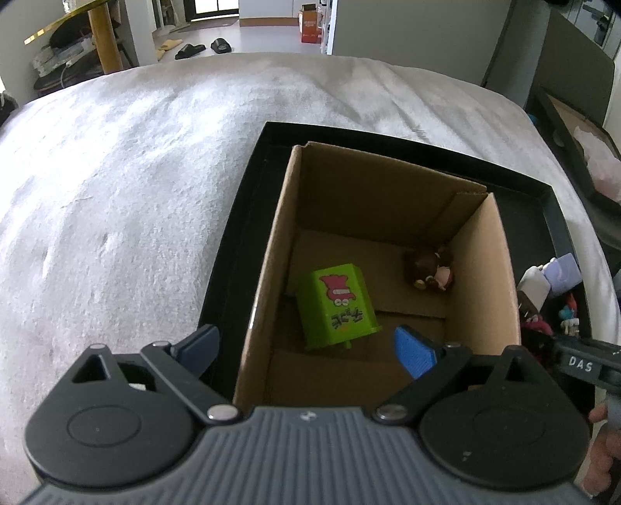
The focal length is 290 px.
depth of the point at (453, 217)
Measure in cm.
About 19.6 centimeters from the camera.

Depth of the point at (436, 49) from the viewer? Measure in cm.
Roughly 107.0 centimeters.

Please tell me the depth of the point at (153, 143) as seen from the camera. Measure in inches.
Estimated at 12.9 inches.

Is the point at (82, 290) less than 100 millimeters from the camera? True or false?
False

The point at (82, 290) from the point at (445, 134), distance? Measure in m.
Straight line: 0.493 meters.

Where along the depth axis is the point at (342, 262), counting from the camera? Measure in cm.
Approximately 22.9 centimeters.

